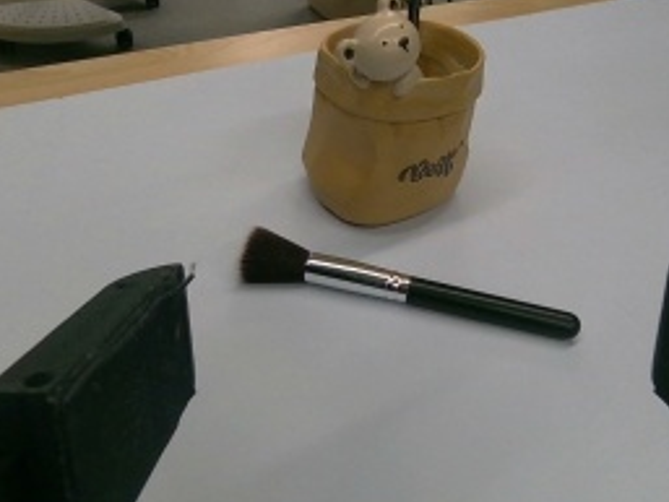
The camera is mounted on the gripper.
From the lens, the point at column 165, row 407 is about 8.7 cm away.
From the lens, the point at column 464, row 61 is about 27.4 cm away.
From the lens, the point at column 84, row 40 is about 180.8 cm away.
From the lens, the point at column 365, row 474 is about 19.0 cm away.
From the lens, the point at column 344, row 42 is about 21.9 cm away.
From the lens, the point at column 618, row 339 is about 23.5 cm away.
